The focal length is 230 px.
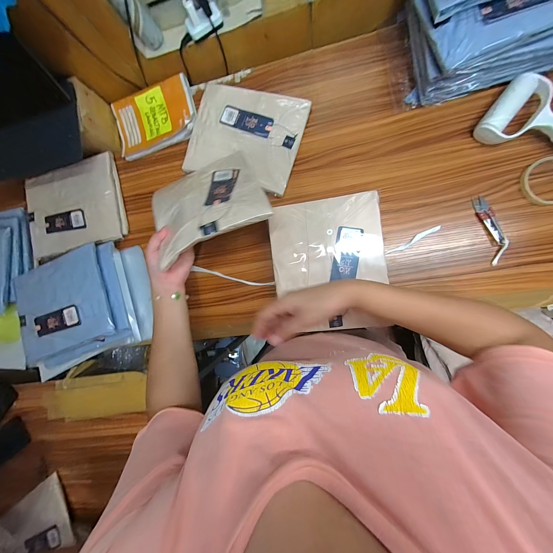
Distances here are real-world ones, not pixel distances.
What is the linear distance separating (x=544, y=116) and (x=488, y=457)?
22.23 inches

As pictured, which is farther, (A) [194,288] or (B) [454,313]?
(A) [194,288]

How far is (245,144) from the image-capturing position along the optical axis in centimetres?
52.0

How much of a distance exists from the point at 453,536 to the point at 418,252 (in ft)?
1.454

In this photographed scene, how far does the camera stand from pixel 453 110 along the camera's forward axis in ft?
1.530

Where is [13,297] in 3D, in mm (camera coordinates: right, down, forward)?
(-649, 52, 577)

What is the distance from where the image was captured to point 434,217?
0.474 m

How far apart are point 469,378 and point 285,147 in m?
0.506

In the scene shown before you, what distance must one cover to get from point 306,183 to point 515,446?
504mm

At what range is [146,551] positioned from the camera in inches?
5.53

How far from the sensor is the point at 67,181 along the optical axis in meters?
0.593

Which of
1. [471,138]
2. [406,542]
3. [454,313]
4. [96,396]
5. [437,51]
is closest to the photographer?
[406,542]

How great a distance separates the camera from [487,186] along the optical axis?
0.452 m

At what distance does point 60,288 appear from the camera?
1.716 ft

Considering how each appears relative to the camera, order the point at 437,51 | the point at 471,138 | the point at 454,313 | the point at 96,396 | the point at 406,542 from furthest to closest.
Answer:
1. the point at 96,396
2. the point at 471,138
3. the point at 437,51
4. the point at 454,313
5. the point at 406,542

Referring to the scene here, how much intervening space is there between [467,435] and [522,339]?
165mm

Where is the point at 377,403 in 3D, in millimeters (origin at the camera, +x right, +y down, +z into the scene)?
(86, 108, 199)

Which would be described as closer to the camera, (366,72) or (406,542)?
(406,542)

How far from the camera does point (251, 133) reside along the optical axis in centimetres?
51.9

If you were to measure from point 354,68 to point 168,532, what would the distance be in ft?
2.394

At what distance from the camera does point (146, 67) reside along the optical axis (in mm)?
531

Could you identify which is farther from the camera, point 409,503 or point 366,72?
point 366,72

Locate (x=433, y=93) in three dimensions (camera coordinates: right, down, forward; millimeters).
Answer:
(294, -342, 437)
